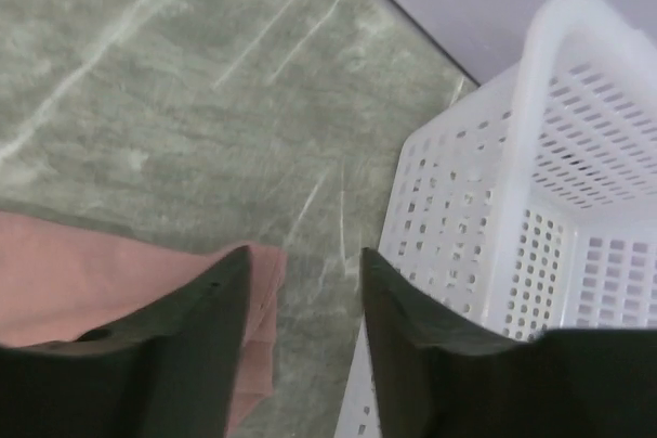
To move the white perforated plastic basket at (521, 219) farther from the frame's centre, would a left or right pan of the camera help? Left
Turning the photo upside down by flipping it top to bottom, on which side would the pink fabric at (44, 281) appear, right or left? Left
